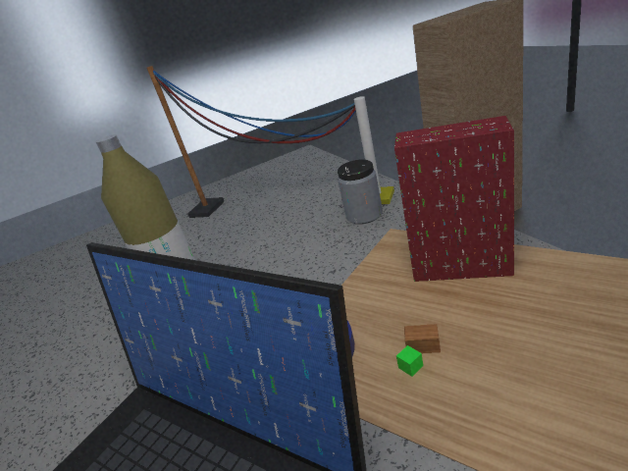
**Question:** The jar at (359, 191) is less than 36 centimeters from camera, true?
**Answer:** No.

**Question:** Estimate the distance between the camera and the block at (409, 360). (Unit: cm)
**Answer:** 50.7 centimeters.

**Question:** How far is the spot at (392, 254) from the jar at (359, 191)? (Unit: cm)
**Answer:** 14.8 centimeters.

**Question:** Is the spot at (191, 367) nearer to the camera than the box at (458, 198), or the other way round?
**Answer:** The spot at (191, 367).

**Question:** Where along the depth axis is the spot at (508, 218), counting from the camera? (Unit: cm)
**Answer:** 57.6 centimeters.

**Question:** Where along the depth axis is the spot at (490, 33), counting from the camera? (Unit: cm)
**Answer:** 173.5 centimeters.

